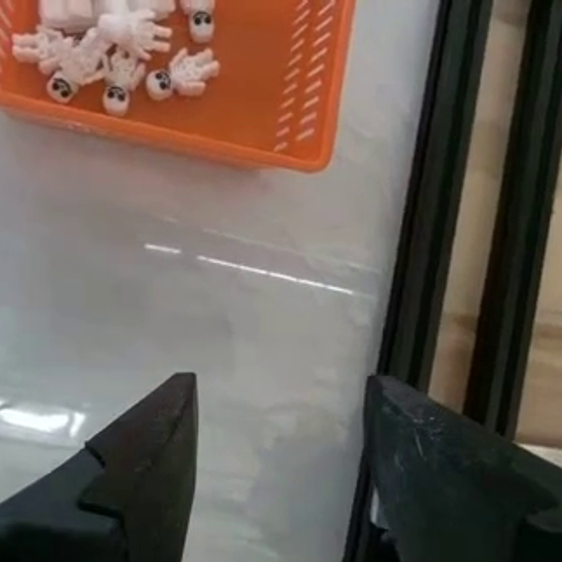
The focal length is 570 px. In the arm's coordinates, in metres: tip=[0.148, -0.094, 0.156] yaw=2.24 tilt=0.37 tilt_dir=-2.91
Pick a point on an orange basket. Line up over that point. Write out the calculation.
Orange basket: at (159, 73)
Where the gripper would land: (206, 340)
Gap right in the image ≈ -0.023 m
Gap up in the image ≈ 0.122 m
Image right, in the arm's axes = (cos(yaw), sin(yaw)) = (cos(2.24), sin(2.24)) = (-0.620, 0.784)
Image up, in the arm's axes = (-sin(yaw), cos(yaw)) = (-0.784, -0.620)
Move = gap right * image right + gap up * image up = -0.023 * (-0.620, 0.784) + 0.122 * (-0.784, -0.620) = (-0.081, -0.094) m
New position = tip + move = (0.148, -0.094) + (-0.081, -0.094) = (0.067, -0.188) m
Distance to move = sqrt((-0.081)^2 + (-0.094)^2) = 0.124 m
Lined up to begin with (within 0.02 m)? 0.124 >= 0.02, so no
